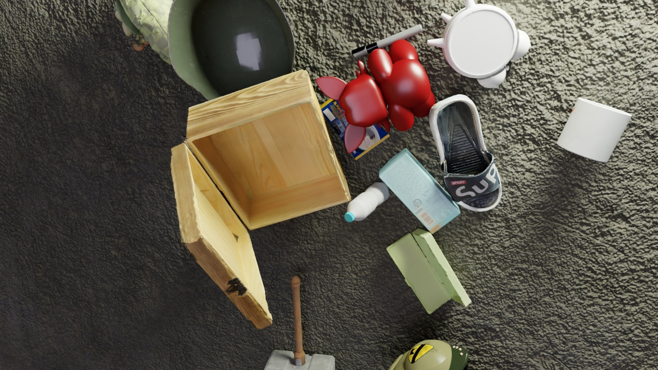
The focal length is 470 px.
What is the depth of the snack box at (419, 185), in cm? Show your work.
Edge pixels: (390, 159), (448, 222)
True size parallel to the image plane ≈ 17.9 cm
Size in the image = √((448 - 390)² + (222 - 159)²) = 86 px
Depth = focal length × true size / size in the image = 470 × 17.9 / 86 = 97.8 cm
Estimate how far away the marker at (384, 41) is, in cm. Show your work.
Edge pixels: (351, 55), (422, 27)
True size parallel to the image plane ≈ 14.6 cm
Size in the image = √((422 - 351)² + (55 - 27)²) = 76 px
Depth = focal length × true size / size in the image = 470 × 14.6 / 76 = 90.3 cm
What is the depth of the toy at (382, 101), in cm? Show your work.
Edge pixels: (320, 90), (415, 48)
True size parallel to the image plane ≈ 19.5 cm
Size in the image = √((415 - 320)² + (90 - 48)²) = 104 px
Depth = focal length × true size / size in the image = 470 × 19.5 / 104 = 88.1 cm
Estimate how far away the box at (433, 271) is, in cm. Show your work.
Edge pixels: (418, 229), (464, 306)
True size parallel to the image plane ≈ 19.4 cm
Size in the image = √((464 - 418)² + (306 - 229)²) = 90 px
Depth = focal length × true size / size in the image = 470 × 19.4 / 90 = 101.3 cm
